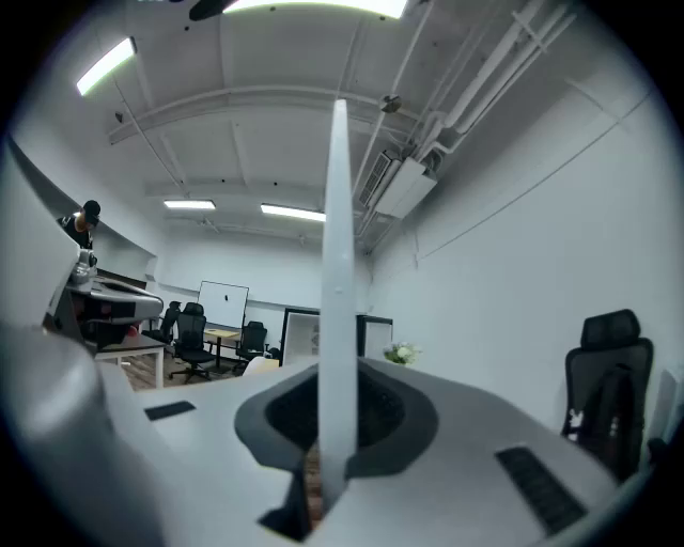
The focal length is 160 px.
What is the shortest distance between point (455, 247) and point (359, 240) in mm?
2358

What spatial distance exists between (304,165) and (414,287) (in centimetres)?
254.8

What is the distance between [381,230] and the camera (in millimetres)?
3402

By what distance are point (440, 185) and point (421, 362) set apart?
2433 mm

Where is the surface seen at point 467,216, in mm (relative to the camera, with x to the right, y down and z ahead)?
(1378, -661, 1473)

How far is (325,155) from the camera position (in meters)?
2.052

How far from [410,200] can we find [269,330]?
144.29 inches

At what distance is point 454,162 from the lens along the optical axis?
1.611 metres

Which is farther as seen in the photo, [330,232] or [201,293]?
[201,293]

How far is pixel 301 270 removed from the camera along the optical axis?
367.7cm

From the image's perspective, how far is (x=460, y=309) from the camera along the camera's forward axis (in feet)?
4.794

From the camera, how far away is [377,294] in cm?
344.3

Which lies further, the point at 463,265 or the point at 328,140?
the point at 328,140

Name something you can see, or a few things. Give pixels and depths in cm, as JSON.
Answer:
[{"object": "shelf", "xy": [338, 287], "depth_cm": 8.2}]

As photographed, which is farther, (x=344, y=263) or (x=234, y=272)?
(x=234, y=272)

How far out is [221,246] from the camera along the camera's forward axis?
3328 mm

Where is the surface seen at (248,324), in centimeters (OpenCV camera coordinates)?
(-202.1, 103.5, 307.4)

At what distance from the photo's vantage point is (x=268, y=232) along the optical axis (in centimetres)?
348.8
